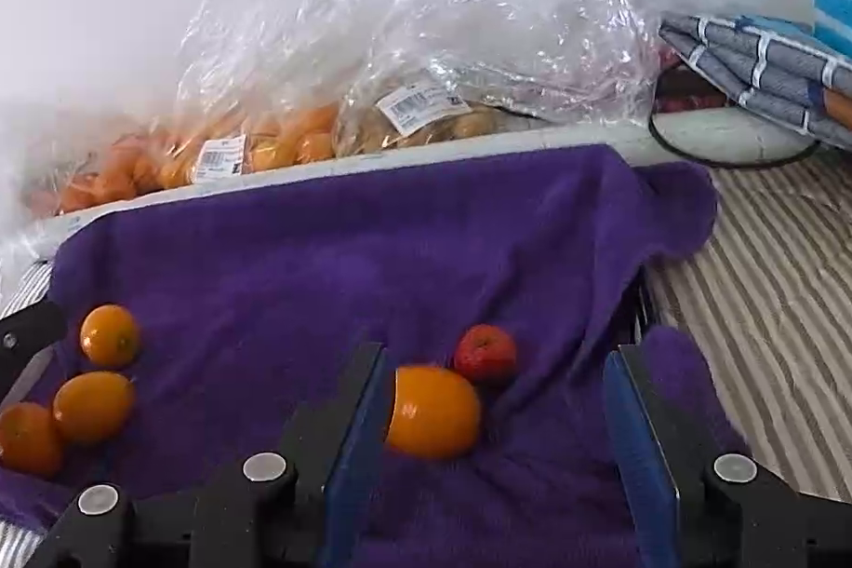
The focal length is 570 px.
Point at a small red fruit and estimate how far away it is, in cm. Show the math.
Position in the image: (485, 358)
Edges: (454, 354), (516, 354)
Span in pixels = 516 - 454 = 62 px
True span ≈ 2.3 cm
Distance from the camera = focal length · true span / span in pixels = 570 · 2.3 / 62 = 21.1 cm
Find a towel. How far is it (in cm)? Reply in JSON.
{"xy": [252, 294], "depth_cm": 27.8}
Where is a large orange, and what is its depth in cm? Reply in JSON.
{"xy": [438, 408], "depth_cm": 17.2}
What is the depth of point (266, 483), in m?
0.071
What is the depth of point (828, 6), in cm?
36.3
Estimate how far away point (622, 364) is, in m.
0.109
